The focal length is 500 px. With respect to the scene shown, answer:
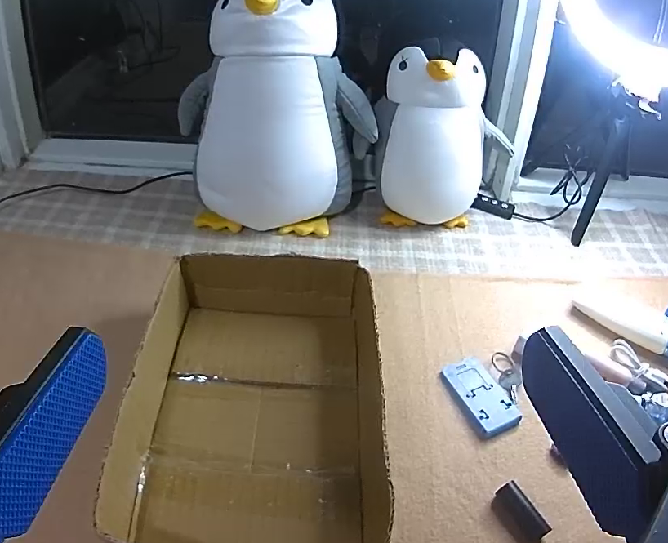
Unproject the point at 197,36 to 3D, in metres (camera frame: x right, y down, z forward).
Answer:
(-0.173, -0.292, 0.565)

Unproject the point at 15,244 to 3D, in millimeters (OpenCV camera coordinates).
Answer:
(-376, -18, 511)

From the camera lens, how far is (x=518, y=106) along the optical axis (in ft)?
1.848

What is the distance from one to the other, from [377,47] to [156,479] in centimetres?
52.3

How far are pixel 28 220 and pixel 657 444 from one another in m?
0.654

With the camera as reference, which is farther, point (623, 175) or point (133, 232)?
point (623, 175)

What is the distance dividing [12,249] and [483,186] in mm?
608

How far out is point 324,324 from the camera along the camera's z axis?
0.457m

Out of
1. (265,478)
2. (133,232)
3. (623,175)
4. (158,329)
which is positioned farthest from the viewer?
(623,175)

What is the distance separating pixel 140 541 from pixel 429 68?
0.493 metres

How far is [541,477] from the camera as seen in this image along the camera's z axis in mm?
352

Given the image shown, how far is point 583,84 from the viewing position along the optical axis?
1.851 ft

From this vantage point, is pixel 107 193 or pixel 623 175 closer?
pixel 107 193

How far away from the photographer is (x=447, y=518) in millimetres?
329

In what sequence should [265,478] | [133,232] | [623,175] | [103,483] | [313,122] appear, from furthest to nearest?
[623,175] > [133,232] > [313,122] > [265,478] > [103,483]

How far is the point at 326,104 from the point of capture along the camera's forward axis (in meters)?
0.501

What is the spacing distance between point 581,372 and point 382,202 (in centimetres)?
54.9

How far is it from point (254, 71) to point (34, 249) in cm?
32.6

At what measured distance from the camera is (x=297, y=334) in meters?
0.447

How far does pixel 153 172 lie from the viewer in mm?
647

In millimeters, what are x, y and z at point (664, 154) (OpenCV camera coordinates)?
(524, -160, 654)

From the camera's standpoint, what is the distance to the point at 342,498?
1.088 feet
